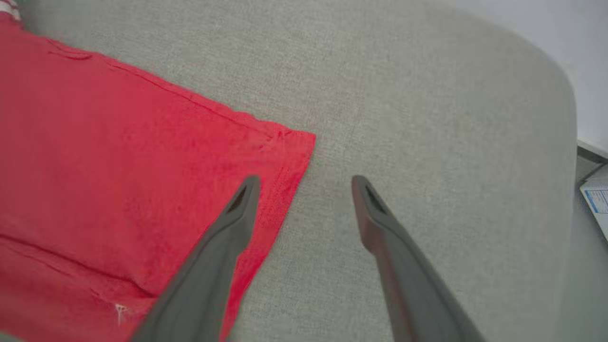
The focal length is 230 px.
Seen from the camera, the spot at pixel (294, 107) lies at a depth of 8.0 inches.
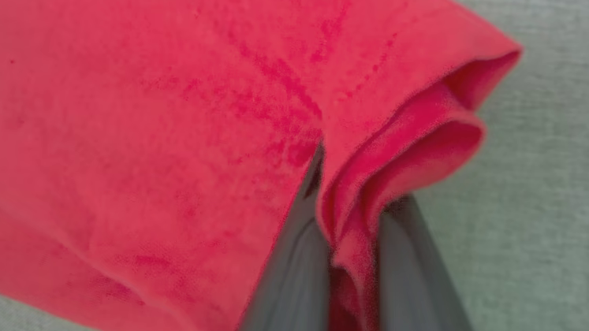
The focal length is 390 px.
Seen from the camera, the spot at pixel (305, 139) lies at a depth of 4.5 inches.
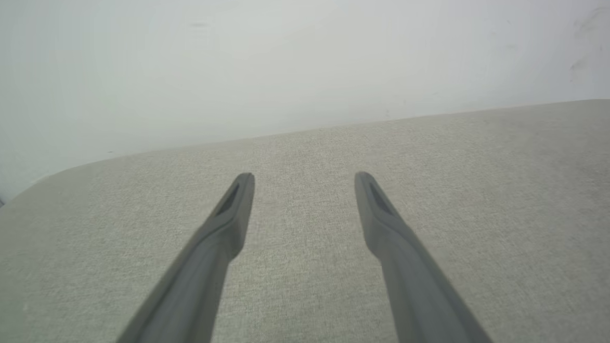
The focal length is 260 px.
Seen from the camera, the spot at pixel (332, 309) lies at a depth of 6.7 inches.
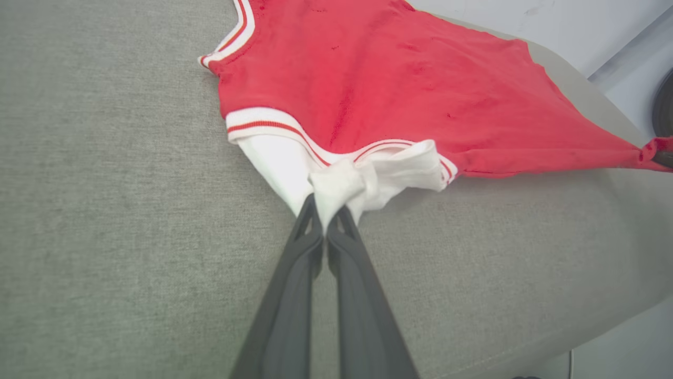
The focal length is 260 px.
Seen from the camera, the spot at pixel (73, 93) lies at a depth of 6.3 inches.
